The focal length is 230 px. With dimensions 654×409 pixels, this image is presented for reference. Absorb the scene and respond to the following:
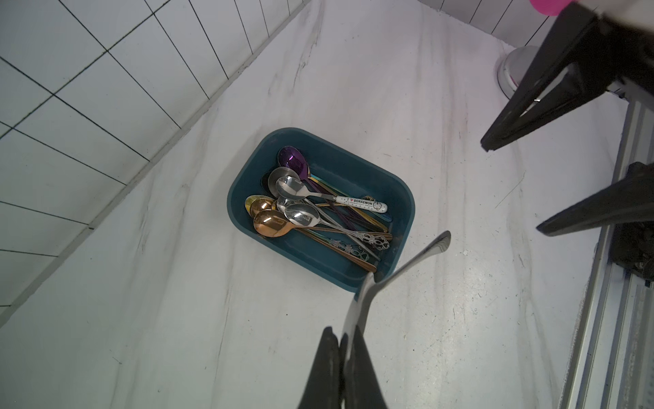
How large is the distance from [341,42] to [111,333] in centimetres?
59.2

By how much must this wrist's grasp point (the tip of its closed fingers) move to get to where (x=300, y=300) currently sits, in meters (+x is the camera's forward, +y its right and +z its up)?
(0.236, -0.055, -0.078)

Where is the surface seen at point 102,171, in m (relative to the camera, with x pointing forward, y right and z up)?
(0.342, -0.352, 0.048)

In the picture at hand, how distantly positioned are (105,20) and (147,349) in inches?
15.24

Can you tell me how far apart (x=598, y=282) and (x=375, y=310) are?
1.186ft

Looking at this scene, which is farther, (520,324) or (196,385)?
(520,324)

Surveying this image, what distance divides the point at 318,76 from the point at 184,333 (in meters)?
0.453

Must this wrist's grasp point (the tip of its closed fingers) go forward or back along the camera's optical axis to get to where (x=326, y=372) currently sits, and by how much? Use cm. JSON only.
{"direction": "back", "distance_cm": 2.4}

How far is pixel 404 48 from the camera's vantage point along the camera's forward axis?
1.573ft

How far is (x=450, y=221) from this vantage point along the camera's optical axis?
1.247 feet

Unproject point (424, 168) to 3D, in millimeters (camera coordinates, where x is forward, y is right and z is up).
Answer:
(404, 151, 60)

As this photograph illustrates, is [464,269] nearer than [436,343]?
No

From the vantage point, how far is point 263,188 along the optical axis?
14.04 inches

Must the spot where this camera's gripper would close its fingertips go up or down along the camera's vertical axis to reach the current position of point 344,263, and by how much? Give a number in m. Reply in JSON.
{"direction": "down", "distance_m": 0.032}

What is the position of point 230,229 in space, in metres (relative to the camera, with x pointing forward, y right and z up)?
(0.354, -0.167, -0.036)

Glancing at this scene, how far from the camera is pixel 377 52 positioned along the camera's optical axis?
1.548 feet

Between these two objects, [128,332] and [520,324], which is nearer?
[128,332]

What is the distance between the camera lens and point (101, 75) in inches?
11.55

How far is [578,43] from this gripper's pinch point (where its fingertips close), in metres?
0.180

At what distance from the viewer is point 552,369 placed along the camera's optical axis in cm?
32.6

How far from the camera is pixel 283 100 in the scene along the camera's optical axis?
0.428 m

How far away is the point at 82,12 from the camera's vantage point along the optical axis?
0.838ft

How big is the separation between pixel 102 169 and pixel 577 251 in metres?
0.753

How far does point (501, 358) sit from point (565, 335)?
108mm

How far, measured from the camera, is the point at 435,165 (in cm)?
40.7

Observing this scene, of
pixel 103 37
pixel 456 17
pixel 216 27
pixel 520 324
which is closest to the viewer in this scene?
pixel 103 37

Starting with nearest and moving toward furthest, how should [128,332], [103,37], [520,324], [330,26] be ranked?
[103,37] < [128,332] < [520,324] < [330,26]
